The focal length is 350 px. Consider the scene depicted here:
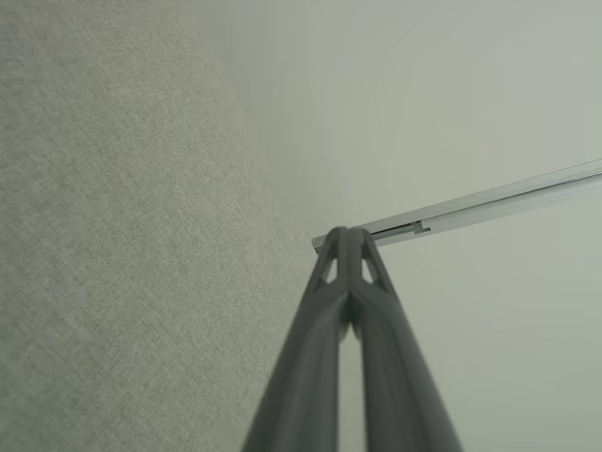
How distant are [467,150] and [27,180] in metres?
0.642

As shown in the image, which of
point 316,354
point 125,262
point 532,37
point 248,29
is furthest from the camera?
point 248,29

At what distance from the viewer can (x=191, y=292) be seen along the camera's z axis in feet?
0.763

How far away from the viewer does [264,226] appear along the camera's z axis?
0.340 metres

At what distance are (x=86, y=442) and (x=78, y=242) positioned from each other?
8.8 cm

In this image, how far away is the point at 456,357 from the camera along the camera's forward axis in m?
0.834

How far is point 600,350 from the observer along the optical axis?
666mm

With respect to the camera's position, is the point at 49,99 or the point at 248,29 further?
the point at 248,29

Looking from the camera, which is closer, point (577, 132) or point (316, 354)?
point (316, 354)

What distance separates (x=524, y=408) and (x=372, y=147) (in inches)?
29.54

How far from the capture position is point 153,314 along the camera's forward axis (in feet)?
0.671

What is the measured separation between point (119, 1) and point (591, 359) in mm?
1003

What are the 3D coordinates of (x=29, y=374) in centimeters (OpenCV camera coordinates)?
(-10.6, 5.8, 14.9)

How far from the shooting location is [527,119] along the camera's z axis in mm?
564

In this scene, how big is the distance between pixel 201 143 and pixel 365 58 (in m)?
0.432

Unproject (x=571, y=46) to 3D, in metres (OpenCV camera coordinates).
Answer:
(0.450, -0.302, 0.495)

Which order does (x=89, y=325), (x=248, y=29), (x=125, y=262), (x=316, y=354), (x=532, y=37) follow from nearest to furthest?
(x=316, y=354) → (x=89, y=325) → (x=125, y=262) → (x=532, y=37) → (x=248, y=29)

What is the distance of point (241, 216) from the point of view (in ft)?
1.011

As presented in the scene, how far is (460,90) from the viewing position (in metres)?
0.575

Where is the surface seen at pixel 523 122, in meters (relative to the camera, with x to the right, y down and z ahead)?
(0.406, -0.191, 0.568)

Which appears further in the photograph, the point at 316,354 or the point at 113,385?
the point at 113,385

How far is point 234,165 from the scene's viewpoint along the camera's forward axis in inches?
12.81
